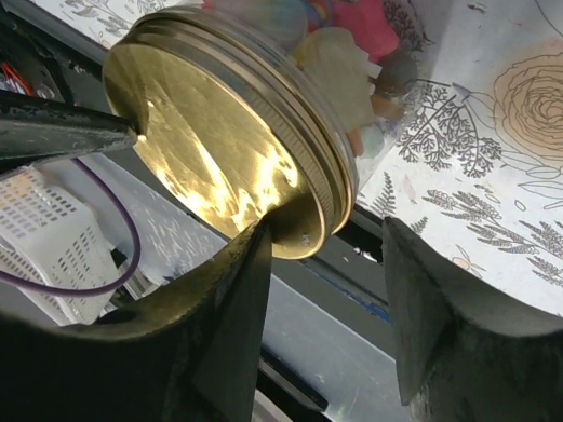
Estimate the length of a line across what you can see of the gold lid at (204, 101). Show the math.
True size ~ 7.5 cm
Edges: (132, 29), (334, 231)
Size in the image = sqrt((334 - 132)**2 + (231 - 29)**2) = 286 px
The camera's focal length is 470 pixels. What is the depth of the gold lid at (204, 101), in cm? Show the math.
Depth = focal length * true size / size in the image = 470 * 7.5 / 286 = 12.3 cm
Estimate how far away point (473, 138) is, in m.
0.163
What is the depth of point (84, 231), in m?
0.651
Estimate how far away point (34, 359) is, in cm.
3.6
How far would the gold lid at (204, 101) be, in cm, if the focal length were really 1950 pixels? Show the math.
Depth = focal length * true size / size in the image = 1950 * 7.5 / 286 = 51.1 cm
